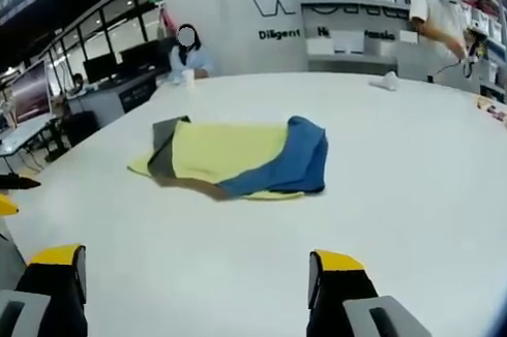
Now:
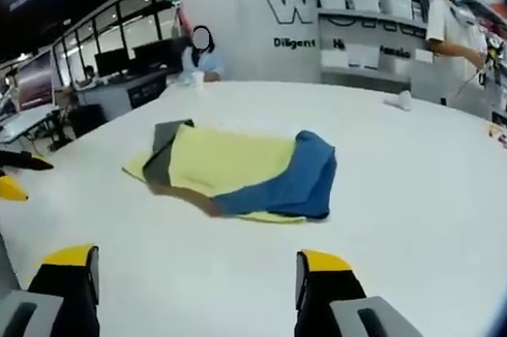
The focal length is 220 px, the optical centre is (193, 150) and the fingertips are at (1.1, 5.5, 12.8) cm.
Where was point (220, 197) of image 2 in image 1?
[225, 183]
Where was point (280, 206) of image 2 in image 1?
[280, 184]
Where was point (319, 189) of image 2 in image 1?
[313, 167]
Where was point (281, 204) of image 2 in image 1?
[281, 182]
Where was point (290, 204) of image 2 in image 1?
[288, 182]
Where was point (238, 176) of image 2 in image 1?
[238, 162]
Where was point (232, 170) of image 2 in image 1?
[231, 157]
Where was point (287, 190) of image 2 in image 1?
[284, 170]
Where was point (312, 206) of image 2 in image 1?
[309, 182]
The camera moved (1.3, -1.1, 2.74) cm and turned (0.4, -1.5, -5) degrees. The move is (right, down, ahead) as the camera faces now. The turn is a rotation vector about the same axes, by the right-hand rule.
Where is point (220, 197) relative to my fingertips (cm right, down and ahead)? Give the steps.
Same point in image 1: (225, 183)
Lens distortion: small
With the camera's turn undone = (225, 183) rotated by (-0.4, 1.5, 5) degrees = (228, 188)
Parallax in y = 188 - 197 = -9 px, too small to triangulate
Estimated depth ≈ 32.4 cm
Right of the camera ≈ 4.1 cm
Down from the camera ≈ 7.1 cm
Offset = (right, down, depth) - fingertips = (4.1, 7.1, 32.4) - (1.1, 5.5, 12.8) = (3.0, 1.6, 19.6) cm
Between the fingers? no
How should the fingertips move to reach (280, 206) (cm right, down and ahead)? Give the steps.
Same point in image 1: (280, 184)
Lens distortion: too large to triangulate
Estimated depth ≈ 28.0 cm
Right of the camera ≈ 12.1 cm
Down from the camera ≈ 7.6 cm
Offset = (right, down, depth) - fingertips = (12.1, 7.6, 28.0) - (1.1, 5.5, 12.8) = (11.0, 2.1, 15.2) cm
Between the fingers? no
